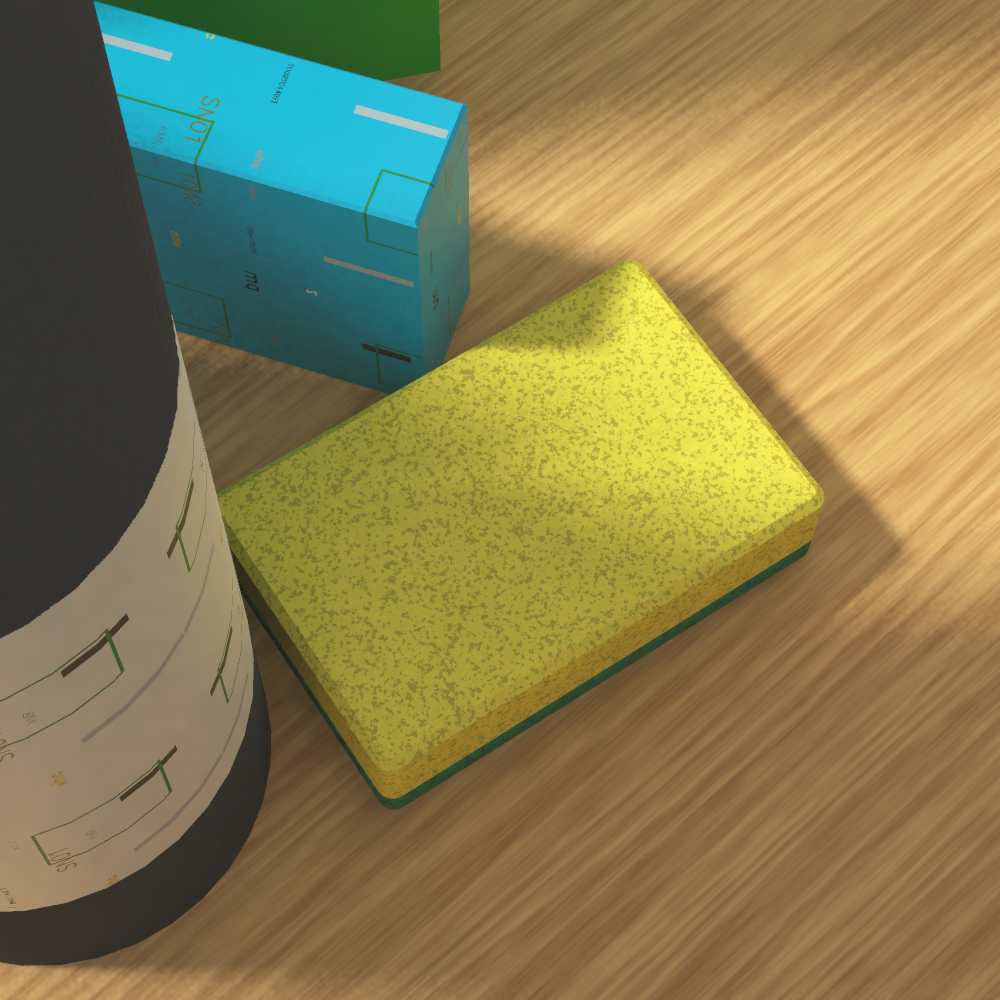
How far does the sponge at (515, 529) sit from the point at (172, 198)? Answer in cm. Looks like 9.5 centimetres.
The box at (296, 201) from the point at (114, 765), distance? Answer in cm. Roughly 12.6 centimetres in a straight line.
Determine whether the point at (93, 281) is positioned farther from the camera than the point at (252, 77). no
Along the viewing direction, how far away is the sponge at (515, 529)? Answer in cm. 45.0 centimetres, roughly.
How far into the scene is the box at (296, 201), counting from the camera? Answer in cm. That's 43.2 centimetres.
distance camera the point at (114, 765)
Answer in cm. The depth is 36.0 centimetres.
what depth is the point at (217, 733) at
Answer in cm. Somewhere near 39.5 centimetres.
I need the actual distance from the point at (77, 540) to the point at (18, 849), not the on-screen one. Answer in cm. Best guess: 9.5 centimetres.
